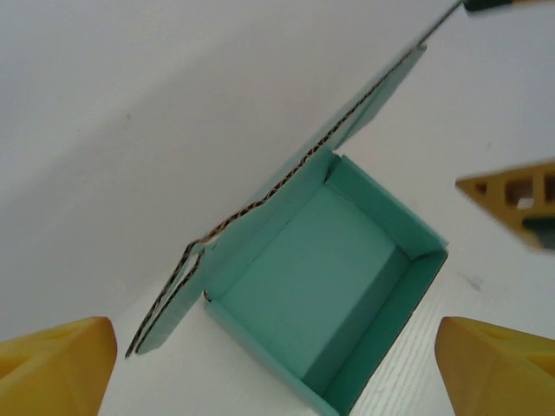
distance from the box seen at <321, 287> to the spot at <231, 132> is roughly 146 mm
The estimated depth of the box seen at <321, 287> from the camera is 259 mm.
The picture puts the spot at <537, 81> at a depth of 388 mm.
